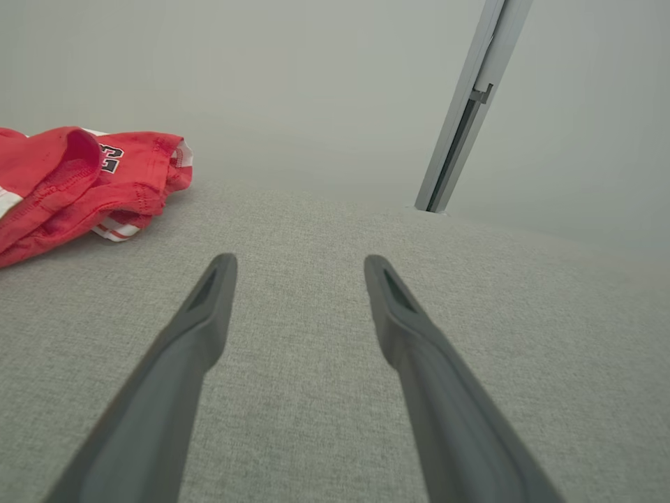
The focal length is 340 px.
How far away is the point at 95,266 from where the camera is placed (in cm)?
23.7

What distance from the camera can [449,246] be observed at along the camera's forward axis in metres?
0.36

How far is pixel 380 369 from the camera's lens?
0.688 feet

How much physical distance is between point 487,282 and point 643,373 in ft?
0.40

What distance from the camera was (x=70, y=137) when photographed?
8.84 inches

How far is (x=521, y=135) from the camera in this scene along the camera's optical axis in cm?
66.8

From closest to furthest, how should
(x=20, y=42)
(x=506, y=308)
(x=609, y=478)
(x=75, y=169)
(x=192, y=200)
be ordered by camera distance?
(x=609, y=478) → (x=75, y=169) → (x=506, y=308) → (x=192, y=200) → (x=20, y=42)

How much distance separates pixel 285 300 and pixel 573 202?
746mm

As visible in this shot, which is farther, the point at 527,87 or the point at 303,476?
the point at 527,87

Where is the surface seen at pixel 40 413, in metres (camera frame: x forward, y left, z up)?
(0.154, 0.144, -0.080)

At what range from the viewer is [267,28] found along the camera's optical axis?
0.56 meters

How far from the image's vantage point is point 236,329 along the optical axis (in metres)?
0.21

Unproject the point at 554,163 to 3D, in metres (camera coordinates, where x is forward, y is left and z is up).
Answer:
(0.698, -0.435, 0.174)

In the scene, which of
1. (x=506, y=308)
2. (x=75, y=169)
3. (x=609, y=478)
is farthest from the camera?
(x=506, y=308)

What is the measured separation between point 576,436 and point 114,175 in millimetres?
363

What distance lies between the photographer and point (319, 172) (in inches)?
27.68

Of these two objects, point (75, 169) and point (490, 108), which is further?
point (490, 108)

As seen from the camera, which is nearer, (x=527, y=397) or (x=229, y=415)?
(x=229, y=415)

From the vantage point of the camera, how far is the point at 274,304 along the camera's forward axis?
237mm

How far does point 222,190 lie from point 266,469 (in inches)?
11.69

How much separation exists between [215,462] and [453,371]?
0.14m

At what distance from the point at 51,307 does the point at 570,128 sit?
2.689 feet

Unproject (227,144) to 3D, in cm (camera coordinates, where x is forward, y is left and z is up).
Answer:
(67.1, 21.8, 21.6)
